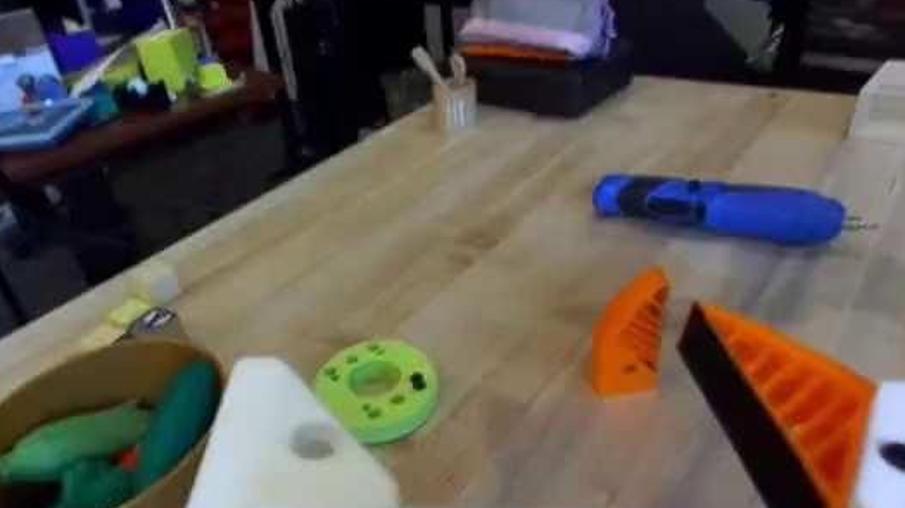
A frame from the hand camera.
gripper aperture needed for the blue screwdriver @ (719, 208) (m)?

0.047 m.

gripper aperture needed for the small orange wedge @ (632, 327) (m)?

0.042 m.

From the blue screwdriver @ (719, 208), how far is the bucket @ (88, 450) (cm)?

53.4 cm.

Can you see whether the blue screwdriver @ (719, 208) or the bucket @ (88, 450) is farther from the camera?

The blue screwdriver.

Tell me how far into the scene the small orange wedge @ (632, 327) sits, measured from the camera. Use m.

0.412 m.

